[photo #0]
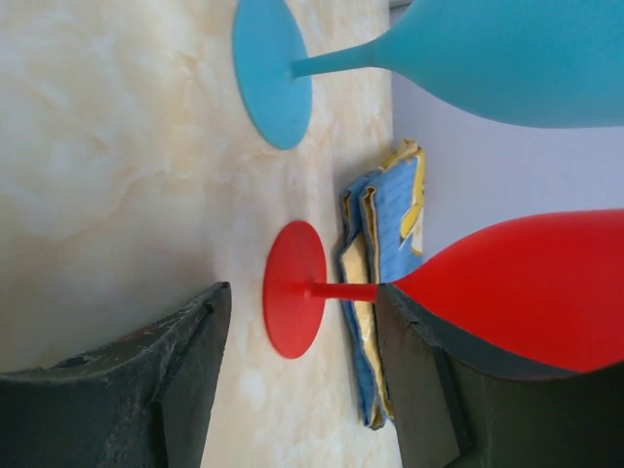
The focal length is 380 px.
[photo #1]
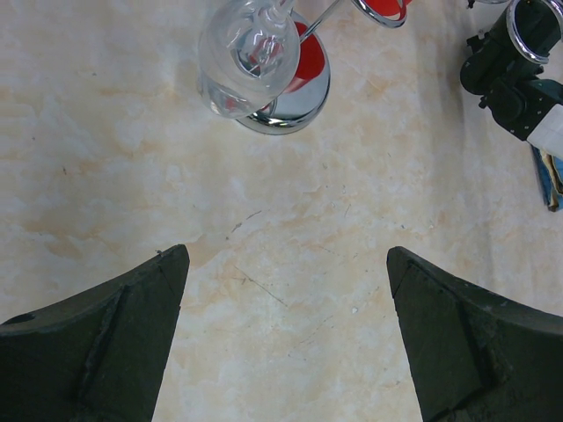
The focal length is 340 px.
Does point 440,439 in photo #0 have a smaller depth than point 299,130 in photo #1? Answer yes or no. Yes.
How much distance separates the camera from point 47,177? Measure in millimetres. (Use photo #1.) 285 mm.
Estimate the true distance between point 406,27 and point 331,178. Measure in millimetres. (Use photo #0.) 113 mm.
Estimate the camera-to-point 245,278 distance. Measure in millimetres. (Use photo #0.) 166 mm.
